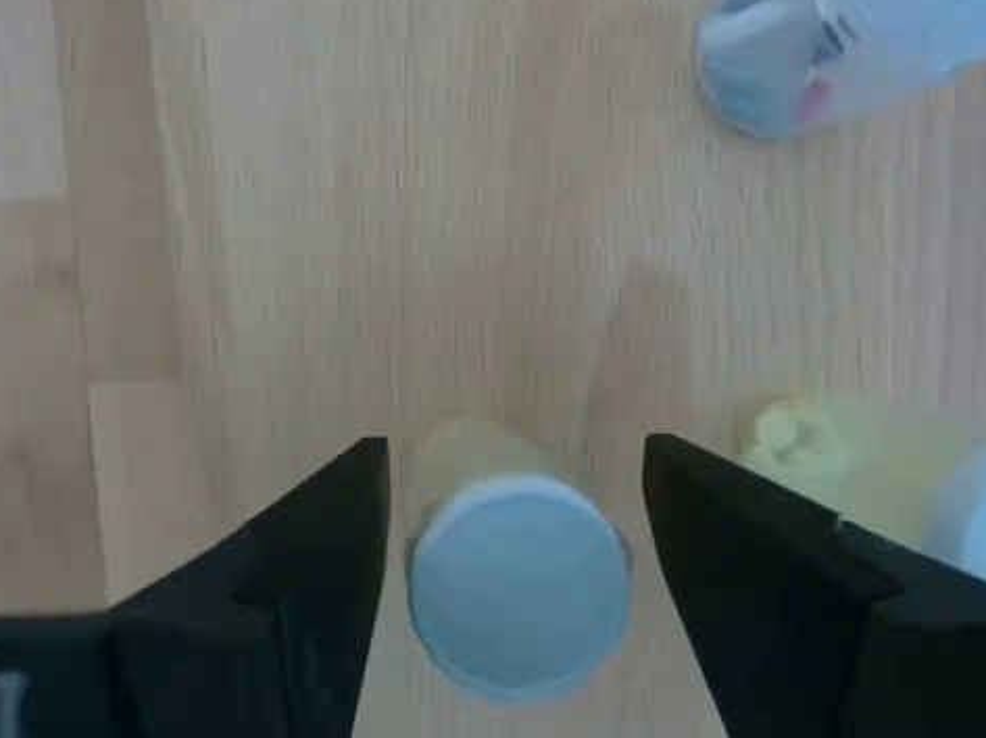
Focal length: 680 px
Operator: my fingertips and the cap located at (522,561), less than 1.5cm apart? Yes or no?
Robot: no
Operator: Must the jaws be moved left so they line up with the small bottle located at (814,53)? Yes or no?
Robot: no
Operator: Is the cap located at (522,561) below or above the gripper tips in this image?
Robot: below
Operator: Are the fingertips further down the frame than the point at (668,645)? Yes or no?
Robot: no
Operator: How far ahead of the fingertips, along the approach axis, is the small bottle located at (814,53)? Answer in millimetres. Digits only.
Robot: 26
